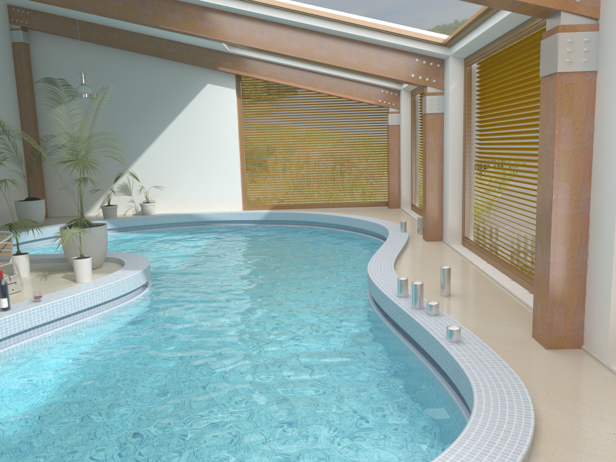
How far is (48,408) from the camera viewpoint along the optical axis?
13.7 feet

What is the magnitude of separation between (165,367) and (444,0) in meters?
16.8

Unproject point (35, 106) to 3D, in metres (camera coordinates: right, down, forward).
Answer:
(-7.32, -3.34, 14.35)

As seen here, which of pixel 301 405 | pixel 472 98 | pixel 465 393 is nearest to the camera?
pixel 465 393

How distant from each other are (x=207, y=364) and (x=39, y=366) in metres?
1.60

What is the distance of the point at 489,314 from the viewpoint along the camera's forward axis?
5.28m

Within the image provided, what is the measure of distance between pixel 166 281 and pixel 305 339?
135 inches

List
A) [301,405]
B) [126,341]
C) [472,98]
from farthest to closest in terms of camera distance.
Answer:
[472,98], [126,341], [301,405]

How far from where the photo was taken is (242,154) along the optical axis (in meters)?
14.6

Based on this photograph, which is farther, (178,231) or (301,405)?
(178,231)

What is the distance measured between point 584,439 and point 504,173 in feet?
16.2

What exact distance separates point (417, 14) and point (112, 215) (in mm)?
12391

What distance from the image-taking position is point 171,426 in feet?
12.6

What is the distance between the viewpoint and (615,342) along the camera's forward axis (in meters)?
3.96

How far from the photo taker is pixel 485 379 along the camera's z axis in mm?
3678

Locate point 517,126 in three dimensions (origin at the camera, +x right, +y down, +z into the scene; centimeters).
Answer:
(269, -135, 685)

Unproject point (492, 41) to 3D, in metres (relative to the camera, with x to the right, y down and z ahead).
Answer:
(2.45, -2.50, 7.05)

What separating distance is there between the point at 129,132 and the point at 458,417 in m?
12.7

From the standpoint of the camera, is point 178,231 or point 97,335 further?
point 178,231

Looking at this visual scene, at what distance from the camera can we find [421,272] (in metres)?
7.13

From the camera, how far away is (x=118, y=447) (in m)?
3.59

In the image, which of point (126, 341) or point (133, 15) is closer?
point (126, 341)

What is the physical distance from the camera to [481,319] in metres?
5.15
